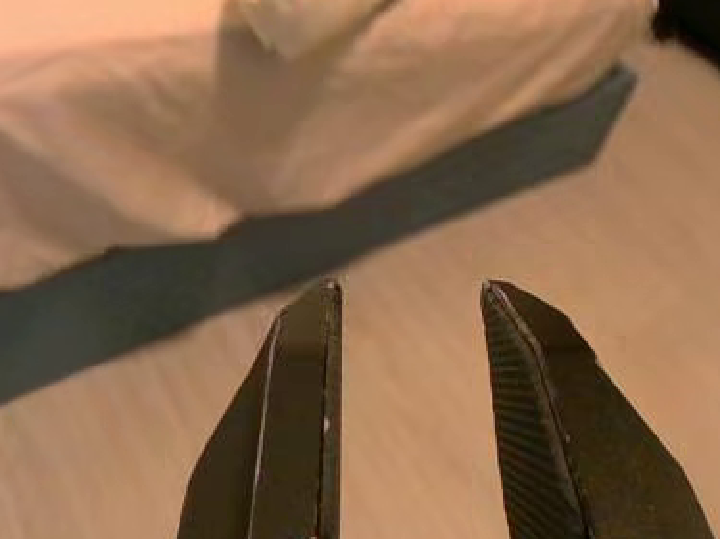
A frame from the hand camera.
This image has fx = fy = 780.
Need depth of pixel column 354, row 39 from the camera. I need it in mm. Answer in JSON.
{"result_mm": 696}
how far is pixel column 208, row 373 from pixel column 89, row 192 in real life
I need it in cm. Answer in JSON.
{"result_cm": 31.3}
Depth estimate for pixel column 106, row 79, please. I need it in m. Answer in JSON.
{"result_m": 0.587}
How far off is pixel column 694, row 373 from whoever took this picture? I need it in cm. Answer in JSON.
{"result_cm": 96.7}
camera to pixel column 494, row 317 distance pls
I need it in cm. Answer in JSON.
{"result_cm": 10.5}
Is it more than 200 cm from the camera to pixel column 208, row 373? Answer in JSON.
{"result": false}
